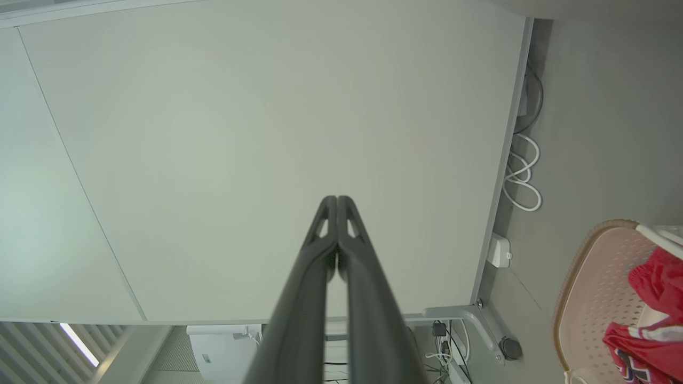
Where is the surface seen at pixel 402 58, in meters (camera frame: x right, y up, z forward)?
(0.138, 0.290, 0.575)

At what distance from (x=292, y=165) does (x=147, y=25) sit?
1.418 ft

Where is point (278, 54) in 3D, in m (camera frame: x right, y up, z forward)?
(-0.133, 0.296, 0.568)

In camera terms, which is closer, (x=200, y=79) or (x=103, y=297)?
(x=200, y=79)

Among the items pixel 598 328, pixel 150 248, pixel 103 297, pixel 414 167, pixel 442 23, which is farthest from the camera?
pixel 103 297

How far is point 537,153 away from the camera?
646 millimetres

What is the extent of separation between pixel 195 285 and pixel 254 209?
36.8 cm

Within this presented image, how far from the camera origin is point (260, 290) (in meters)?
0.852

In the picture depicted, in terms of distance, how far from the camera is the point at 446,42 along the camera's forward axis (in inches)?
22.15

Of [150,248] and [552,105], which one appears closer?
[552,105]

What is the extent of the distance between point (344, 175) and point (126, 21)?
58.9cm

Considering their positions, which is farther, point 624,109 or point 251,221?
point 251,221

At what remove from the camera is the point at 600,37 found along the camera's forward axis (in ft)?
1.496

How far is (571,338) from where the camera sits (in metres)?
0.414

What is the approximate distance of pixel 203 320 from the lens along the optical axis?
91.1 centimetres

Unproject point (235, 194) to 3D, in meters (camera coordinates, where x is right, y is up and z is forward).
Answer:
(-0.283, -0.014, 0.705)

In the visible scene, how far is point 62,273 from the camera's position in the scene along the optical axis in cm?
82.3

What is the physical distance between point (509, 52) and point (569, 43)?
0.116m

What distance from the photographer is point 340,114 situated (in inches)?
24.56

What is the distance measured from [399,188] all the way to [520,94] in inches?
14.25

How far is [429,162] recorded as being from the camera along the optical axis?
2.223 ft

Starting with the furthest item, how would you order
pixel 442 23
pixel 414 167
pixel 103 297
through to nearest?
pixel 103 297 > pixel 414 167 > pixel 442 23

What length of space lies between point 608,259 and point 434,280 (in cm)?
53.2
